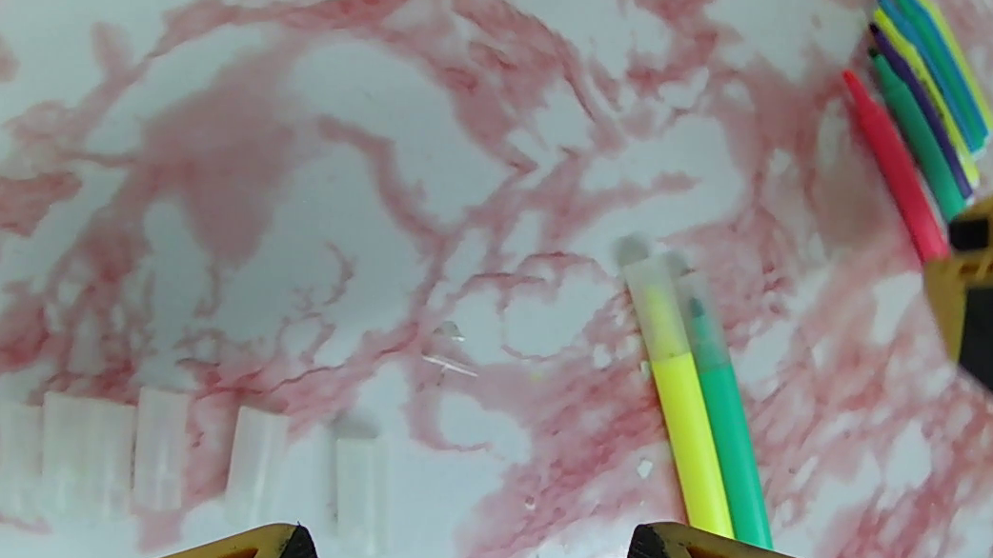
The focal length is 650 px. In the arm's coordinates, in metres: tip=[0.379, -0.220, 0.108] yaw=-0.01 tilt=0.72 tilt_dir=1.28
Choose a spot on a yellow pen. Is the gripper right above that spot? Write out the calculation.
Yellow pen: pixel (691, 433)
Going straight down, the gripper lands at: (360, 459)
Error right in the image ≈ 0.113 m
Error up in the image ≈ 0.003 m
Image right, in the arm's axes = (cos(yaw), sin(yaw)) = (cos(-0.01), sin(-0.01)) = (1.000, -0.010)
Image up, in the arm's axes = (-sin(yaw), cos(yaw)) = (0.010, 1.000)
Move = error right × image right + error up × image up = 0.113 × (1.000, -0.010) + 0.003 × (0.010, 1.000) = (0.113, 0.002) m
Target = tip + move = (0.379, -0.220) + (0.113, 0.002) = (0.492, -0.218) m
Length of the move = √(0.113² + 0.002²) = 0.113 m
Lined up (within 0.02 m)? 0.113 ≥ 0.02, so no
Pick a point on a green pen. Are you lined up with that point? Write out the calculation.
Green pen: pixel (734, 443)
Going straight down, the gripper lands at: (360, 459)
Error right in the image ≈ 0.132 m
Error up in the image ≈ -0.003 m
Image right, in the arm's axes = (cos(yaw), sin(yaw)) = (cos(-0.01), sin(-0.01)) = (1.000, -0.010)
Image up, in the arm's axes = (-sin(yaw), cos(yaw)) = (0.010, 1.000)
Move = error right × image right + error up × image up = 0.132 × (1.000, -0.010) + (-0.003) × (0.010, 1.000) = (0.132, -0.004) m
Target = tip + move = (0.379, -0.220) + (0.132, -0.004) = (0.511, -0.224) m
Length of the move = √(0.132² + (-0.004)²) = 0.132 m
Lined up (within 0.02 m)? 0.132 ≥ 0.02, so no
